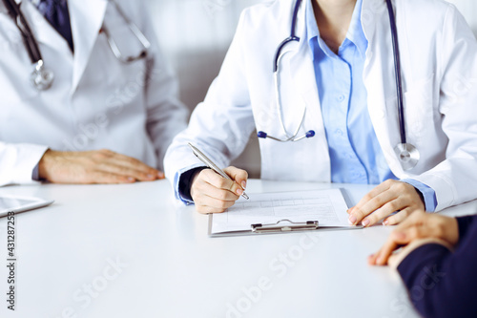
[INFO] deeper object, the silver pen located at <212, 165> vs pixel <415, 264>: The silver pen located at <212, 165>.
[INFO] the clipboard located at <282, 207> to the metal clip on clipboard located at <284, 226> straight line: 10 cm.
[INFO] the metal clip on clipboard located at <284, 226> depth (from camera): 112 cm.
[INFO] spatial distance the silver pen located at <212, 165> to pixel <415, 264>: 41 cm.
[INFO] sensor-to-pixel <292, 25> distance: 139 cm.
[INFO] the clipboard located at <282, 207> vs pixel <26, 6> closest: The clipboard located at <282, 207>.
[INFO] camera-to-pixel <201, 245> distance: 110 cm.
